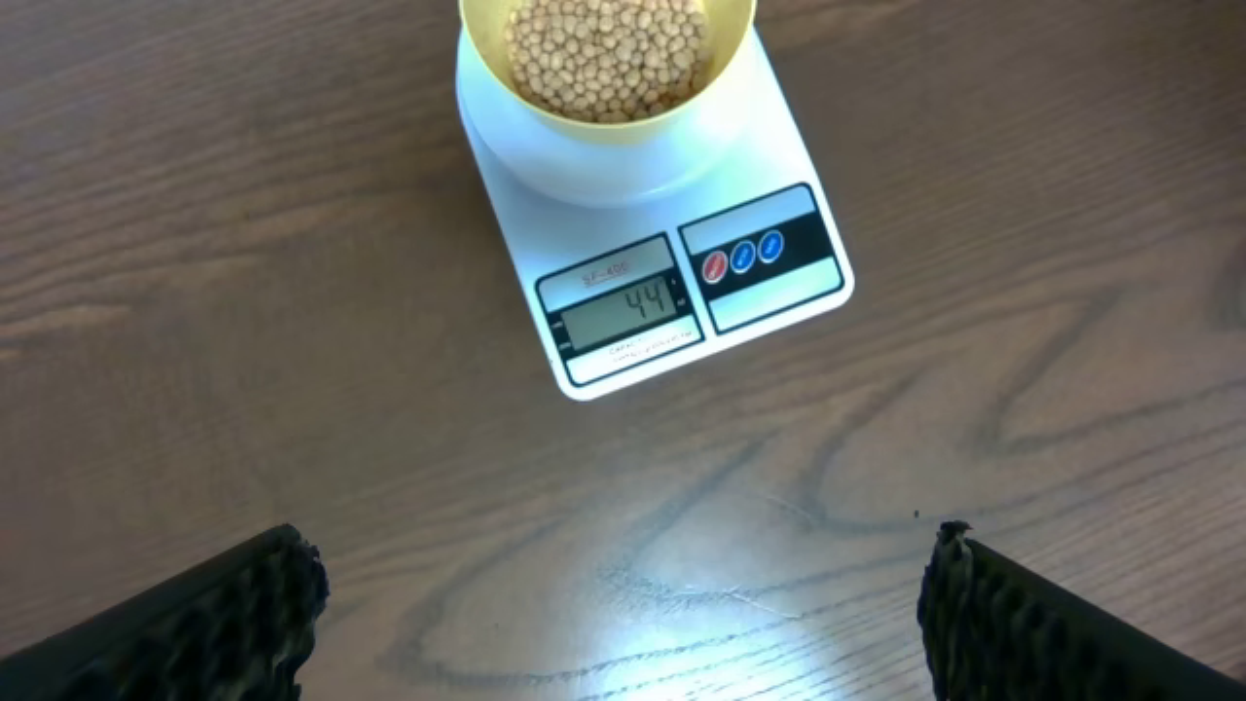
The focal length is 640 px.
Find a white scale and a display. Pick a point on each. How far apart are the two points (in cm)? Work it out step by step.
White scale: at (672, 269), depth ~ 30.3 cm
Display: at (637, 304), depth ~ 30.2 cm
Offset in the image plane ~ 2.4 cm
Depth offset = 30.3 - 30.2 = 0.1 cm
Distance = sqrt(offset in the image plane**2 + depth offset**2) = sqrt(2.4**2 + 0.1**2) = 2.4 cm
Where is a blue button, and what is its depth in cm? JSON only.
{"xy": [771, 242], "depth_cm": 30.4}
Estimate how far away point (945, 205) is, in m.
0.326
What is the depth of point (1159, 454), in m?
0.310
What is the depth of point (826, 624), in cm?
30.4
